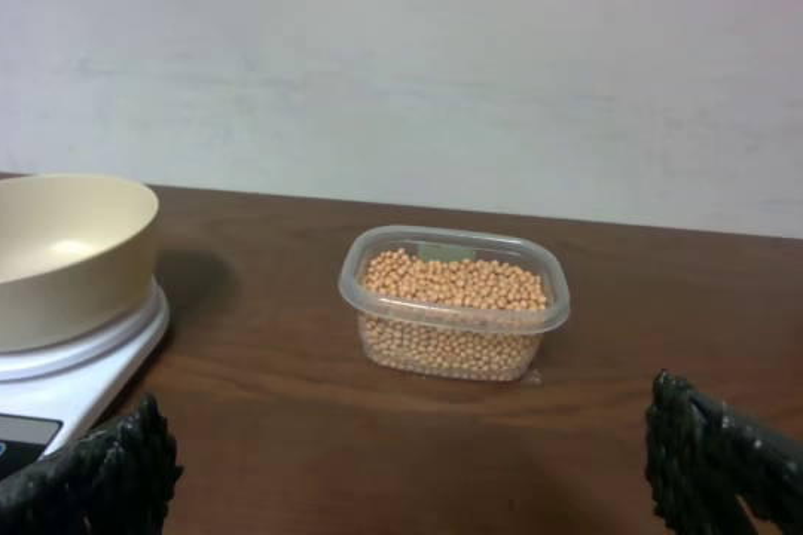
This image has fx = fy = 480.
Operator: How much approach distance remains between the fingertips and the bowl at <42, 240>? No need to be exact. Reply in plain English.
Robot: Around 281 mm forward.
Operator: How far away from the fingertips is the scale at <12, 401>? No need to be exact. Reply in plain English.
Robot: Around 298 mm, I'd say.
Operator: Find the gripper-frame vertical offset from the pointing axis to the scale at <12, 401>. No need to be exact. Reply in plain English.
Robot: Move 120 mm down.
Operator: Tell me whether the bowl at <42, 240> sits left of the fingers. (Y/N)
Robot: Y
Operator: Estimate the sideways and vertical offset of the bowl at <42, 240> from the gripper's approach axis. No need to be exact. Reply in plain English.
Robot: Go 285 mm left and 69 mm down.
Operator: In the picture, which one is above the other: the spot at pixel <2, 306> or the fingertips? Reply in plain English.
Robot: The spot at pixel <2, 306> appears above the fingertips in the picture.
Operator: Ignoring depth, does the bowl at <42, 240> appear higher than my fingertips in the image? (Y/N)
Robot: Y.
